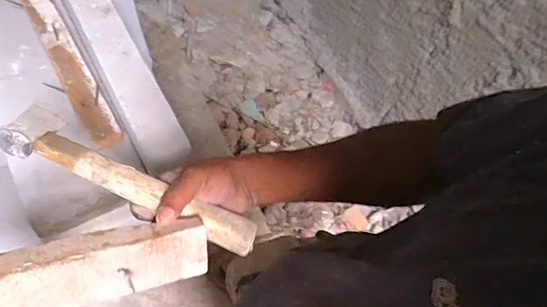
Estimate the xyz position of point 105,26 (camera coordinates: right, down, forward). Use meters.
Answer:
(-0.299, -0.226, 0.722)

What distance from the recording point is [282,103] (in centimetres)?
166.1

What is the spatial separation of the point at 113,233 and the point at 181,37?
57.91 inches

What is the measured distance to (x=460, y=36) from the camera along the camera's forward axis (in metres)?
1.175

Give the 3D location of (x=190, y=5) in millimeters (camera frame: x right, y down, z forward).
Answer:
(-353, -618, 1753)

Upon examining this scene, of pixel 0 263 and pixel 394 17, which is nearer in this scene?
pixel 0 263

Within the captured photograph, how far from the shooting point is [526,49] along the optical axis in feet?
3.408

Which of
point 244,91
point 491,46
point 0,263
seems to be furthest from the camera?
point 244,91

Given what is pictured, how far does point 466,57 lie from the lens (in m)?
1.192

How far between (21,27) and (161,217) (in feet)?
1.898

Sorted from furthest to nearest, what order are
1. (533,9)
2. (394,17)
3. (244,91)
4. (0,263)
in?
(244,91)
(394,17)
(533,9)
(0,263)

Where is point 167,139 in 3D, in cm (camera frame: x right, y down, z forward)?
(-16.6, -2.2, 64.9)

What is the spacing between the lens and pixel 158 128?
65.2 centimetres

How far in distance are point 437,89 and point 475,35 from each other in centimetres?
19.5

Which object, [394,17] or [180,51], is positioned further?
[180,51]

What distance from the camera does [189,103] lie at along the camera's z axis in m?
1.575

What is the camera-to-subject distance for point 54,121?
43.1 centimetres

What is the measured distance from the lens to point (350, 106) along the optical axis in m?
1.672

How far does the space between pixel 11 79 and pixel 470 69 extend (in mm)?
1083

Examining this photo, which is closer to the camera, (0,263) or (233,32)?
(0,263)

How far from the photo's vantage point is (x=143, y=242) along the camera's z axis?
36.4cm

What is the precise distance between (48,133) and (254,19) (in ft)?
4.842

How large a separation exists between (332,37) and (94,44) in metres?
1.101
